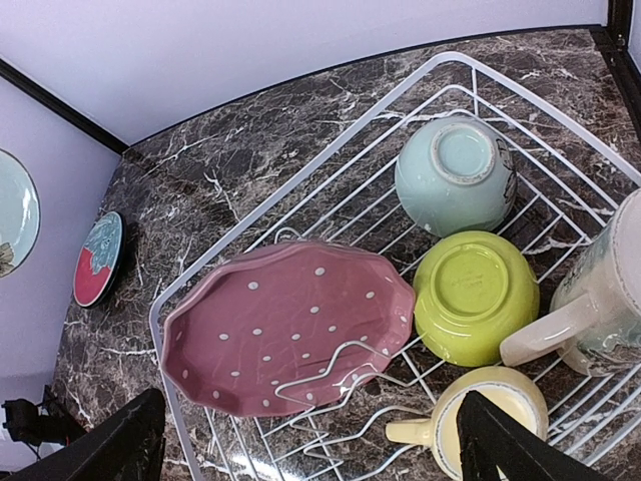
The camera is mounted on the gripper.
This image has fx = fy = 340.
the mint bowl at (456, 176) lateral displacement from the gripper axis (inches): right 4
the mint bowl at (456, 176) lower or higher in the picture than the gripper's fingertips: higher
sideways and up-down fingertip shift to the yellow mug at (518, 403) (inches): right 4, down 2
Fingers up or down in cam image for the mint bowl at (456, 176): up
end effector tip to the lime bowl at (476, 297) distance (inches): 7
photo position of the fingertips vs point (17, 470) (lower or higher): higher
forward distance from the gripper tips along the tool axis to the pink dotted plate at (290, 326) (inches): 5
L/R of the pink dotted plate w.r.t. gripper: left
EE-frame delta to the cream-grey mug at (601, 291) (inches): right 5, up 1, forward 1
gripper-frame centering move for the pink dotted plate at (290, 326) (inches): left 1, down 3
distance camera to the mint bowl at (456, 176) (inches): 10
